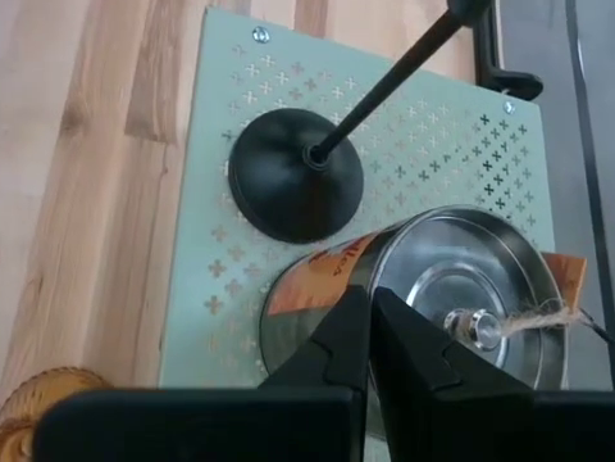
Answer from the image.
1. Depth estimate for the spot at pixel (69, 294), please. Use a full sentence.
Looking through the camera, the spot at pixel (69, 294) is about 301 millimetres away.
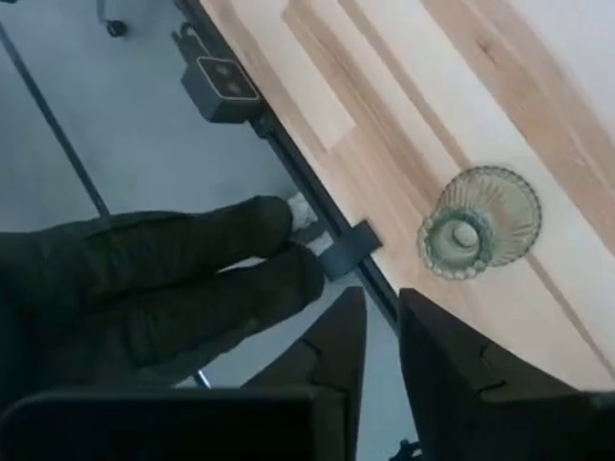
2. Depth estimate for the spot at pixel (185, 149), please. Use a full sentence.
Looking through the camera, the spot at pixel (185, 149) is about 1428 millimetres away.
